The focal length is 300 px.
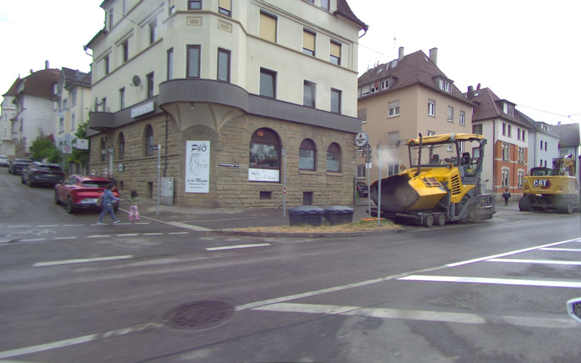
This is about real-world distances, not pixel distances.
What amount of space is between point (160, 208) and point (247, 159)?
16.4ft

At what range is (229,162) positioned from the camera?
51.3 feet

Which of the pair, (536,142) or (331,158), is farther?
(536,142)

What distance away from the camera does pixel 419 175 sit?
39.4 ft

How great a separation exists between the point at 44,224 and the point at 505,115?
152ft

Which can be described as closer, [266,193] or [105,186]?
[105,186]

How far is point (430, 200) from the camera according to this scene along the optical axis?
1228 centimetres

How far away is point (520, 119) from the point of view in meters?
47.8

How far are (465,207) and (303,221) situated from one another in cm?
818

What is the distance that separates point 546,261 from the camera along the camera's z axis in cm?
599

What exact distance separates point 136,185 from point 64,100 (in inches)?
1446

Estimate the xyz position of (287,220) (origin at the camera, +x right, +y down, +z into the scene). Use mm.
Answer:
(-223, 1377, 11669)

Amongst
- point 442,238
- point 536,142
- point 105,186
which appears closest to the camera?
point 442,238

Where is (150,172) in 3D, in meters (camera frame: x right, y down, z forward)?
(-8.26, -0.61, 17.33)

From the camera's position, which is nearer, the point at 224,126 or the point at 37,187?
the point at 224,126

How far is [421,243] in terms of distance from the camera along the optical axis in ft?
25.1

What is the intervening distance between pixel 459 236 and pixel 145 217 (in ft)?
36.6

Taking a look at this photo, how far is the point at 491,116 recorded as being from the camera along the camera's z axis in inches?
1421

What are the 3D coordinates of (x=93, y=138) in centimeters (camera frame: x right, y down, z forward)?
(-1654, -360, 2472)

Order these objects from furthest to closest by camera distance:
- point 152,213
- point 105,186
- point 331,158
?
point 331,158, point 152,213, point 105,186

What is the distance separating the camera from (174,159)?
1564 cm

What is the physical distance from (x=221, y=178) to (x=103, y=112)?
472 inches

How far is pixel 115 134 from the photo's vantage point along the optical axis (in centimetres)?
2137
